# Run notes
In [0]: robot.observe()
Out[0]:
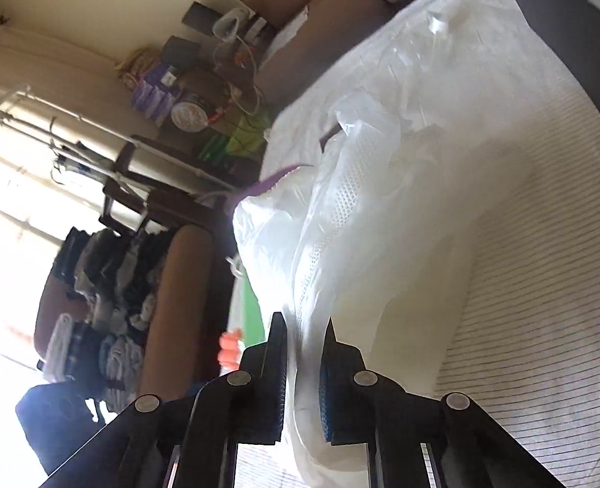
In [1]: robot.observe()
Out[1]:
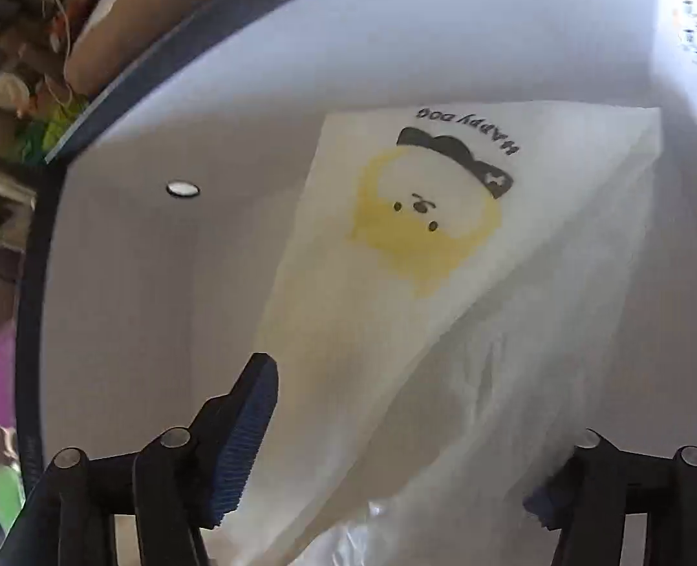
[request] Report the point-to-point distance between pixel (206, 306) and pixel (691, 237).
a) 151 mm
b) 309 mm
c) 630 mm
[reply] b) 309 mm
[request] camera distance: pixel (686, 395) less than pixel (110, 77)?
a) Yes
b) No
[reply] a) Yes
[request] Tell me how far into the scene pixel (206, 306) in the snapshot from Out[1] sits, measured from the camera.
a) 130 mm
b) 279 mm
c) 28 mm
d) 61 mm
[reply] b) 279 mm
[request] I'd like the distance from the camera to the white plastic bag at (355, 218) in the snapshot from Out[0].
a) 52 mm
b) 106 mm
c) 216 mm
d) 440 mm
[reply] b) 106 mm
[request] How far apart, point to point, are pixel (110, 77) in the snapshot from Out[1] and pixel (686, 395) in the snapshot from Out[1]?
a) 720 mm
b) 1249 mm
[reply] b) 1249 mm
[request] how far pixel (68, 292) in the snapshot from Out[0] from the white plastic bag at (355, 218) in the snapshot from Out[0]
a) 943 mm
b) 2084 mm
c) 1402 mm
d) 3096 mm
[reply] c) 1402 mm
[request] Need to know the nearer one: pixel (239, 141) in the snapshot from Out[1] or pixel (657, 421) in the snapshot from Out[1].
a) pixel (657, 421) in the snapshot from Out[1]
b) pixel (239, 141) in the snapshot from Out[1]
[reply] a) pixel (657, 421) in the snapshot from Out[1]
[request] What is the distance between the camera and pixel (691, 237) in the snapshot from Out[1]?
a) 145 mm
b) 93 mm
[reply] a) 145 mm
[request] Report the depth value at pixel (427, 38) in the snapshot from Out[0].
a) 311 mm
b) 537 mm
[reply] a) 311 mm
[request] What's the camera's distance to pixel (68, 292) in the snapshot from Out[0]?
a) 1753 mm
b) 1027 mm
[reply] b) 1027 mm
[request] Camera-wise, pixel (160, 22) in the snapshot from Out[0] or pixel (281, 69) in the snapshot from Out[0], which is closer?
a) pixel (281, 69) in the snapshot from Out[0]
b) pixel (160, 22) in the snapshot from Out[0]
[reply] a) pixel (281, 69) in the snapshot from Out[0]
